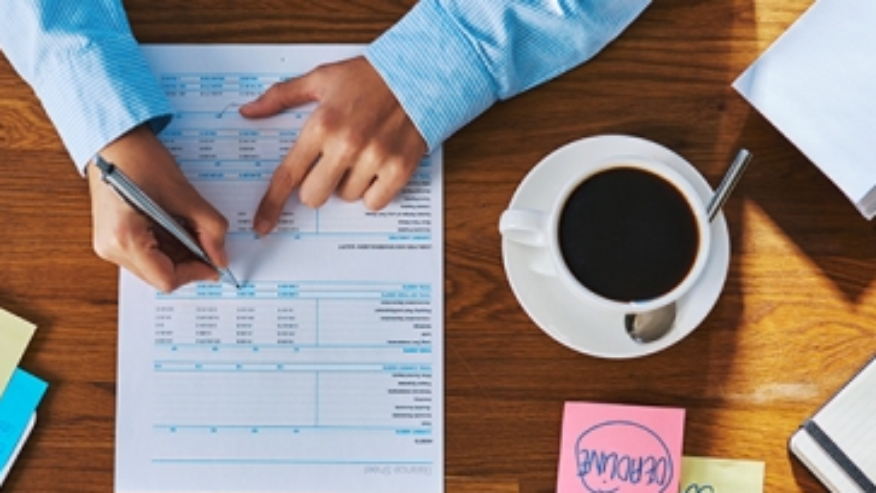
Input: What's the camera's distance to the metal spoon?
Output: roughly 858 millimetres
Input: How far off is the white document at 290,317 from the metal spoon at 669,312?
Output: roughly 239 millimetres
Input: Give the depth of the white saucer relative to the camera.
Output: roughly 874 millimetres
Input: Depth estimate for the white document at 290,317, please.
Output: roughly 906 millimetres
Input: What distance is point 481,351 from the camera at?
Output: roughly 902 millimetres
Input: What is the distance between the white coffee cup at 565,274 and the white saucer at 568,308, measured point to point?
Output: roughly 55 millimetres
